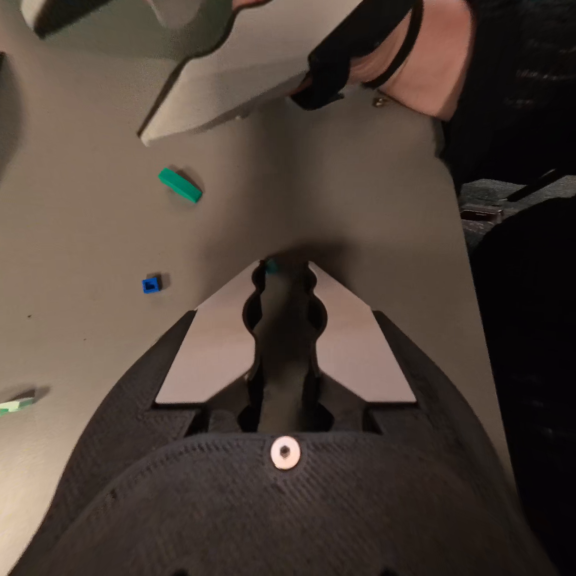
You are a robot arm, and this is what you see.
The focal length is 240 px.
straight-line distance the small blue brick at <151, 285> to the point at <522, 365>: 10.1 inches
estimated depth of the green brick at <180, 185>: 5.9 inches
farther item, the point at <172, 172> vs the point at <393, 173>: the point at <393, 173>
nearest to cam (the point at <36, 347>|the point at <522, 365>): the point at <36, 347>
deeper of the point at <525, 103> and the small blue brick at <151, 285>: the point at <525, 103>
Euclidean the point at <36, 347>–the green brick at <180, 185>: 4.7 inches
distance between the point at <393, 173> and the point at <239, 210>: 4.7 inches
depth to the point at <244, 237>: 6.2 inches
